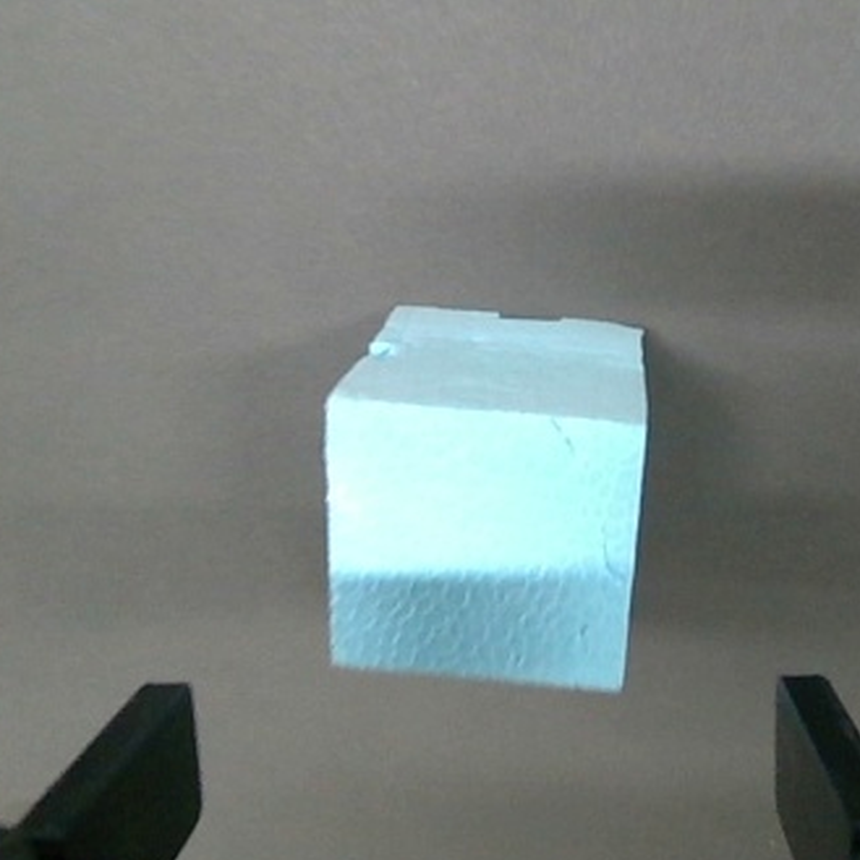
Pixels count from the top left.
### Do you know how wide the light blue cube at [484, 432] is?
2.2 inches

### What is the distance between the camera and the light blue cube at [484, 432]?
7.0 inches

